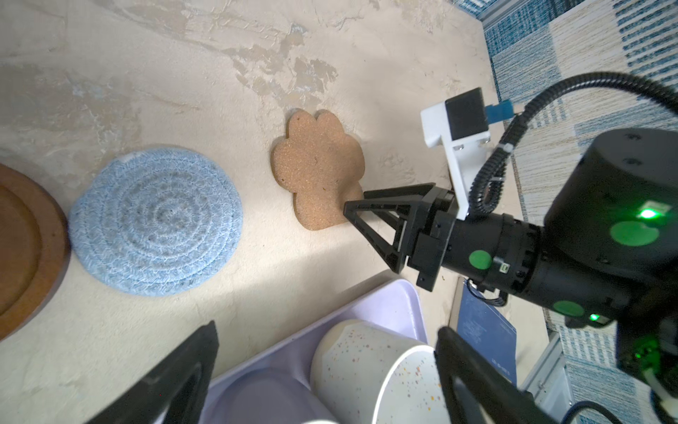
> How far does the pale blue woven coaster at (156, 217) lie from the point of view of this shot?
That's 17.7 centimeters.
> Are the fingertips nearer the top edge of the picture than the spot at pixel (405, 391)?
Yes.
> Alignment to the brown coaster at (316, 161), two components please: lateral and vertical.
0.7 centimeters to the left and 1.2 centimeters up to line up with the brown coaster at (316, 161).
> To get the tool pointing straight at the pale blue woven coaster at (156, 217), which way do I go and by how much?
Jog 12.4 centimeters to the left and 0.1 centimeters up.
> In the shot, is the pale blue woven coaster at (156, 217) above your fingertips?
Yes.
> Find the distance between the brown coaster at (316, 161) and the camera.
25.7 centimeters from the camera.
